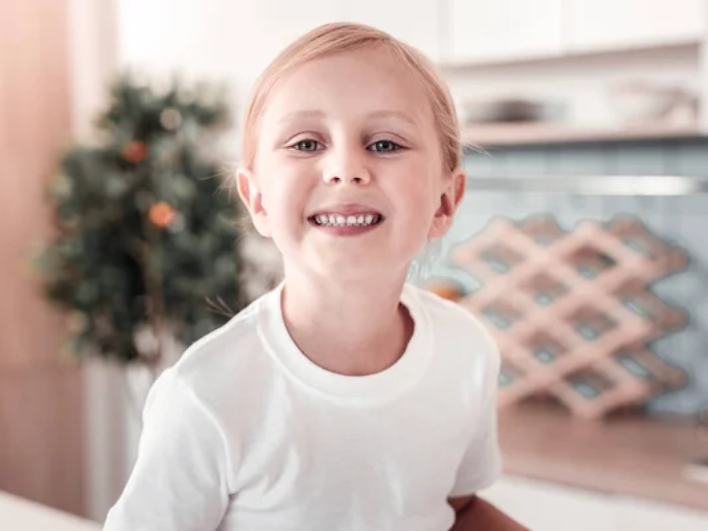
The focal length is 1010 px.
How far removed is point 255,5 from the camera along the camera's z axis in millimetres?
2644

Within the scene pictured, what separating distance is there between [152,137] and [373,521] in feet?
7.81

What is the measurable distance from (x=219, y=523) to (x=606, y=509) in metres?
1.36

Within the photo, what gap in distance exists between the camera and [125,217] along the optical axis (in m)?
2.90

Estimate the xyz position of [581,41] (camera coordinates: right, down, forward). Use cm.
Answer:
(48, -47, 214)

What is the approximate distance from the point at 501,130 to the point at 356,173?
68.1 inches

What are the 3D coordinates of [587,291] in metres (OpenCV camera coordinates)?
(0.52, 0.06, 2.27)

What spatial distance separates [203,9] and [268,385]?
235 cm

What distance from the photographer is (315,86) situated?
0.57 m

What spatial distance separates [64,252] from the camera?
114 inches

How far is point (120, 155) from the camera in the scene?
2.88 meters

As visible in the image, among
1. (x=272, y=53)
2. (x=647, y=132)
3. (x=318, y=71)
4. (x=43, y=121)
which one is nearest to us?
(x=318, y=71)

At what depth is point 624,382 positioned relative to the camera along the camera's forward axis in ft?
7.41

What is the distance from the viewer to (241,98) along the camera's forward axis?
2.82 m

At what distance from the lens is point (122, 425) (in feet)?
10.8

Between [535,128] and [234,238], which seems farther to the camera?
[234,238]

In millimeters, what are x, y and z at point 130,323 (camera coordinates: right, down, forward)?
(-641, 166, 2905)

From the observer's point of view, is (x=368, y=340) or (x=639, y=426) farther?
(x=639, y=426)

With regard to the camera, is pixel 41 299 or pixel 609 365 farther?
pixel 41 299

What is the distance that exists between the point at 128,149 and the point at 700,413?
1655 mm

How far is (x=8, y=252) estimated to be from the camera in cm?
306

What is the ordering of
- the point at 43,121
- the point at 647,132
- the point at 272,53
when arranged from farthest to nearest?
1. the point at 43,121
2. the point at 272,53
3. the point at 647,132

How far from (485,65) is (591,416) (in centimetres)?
86
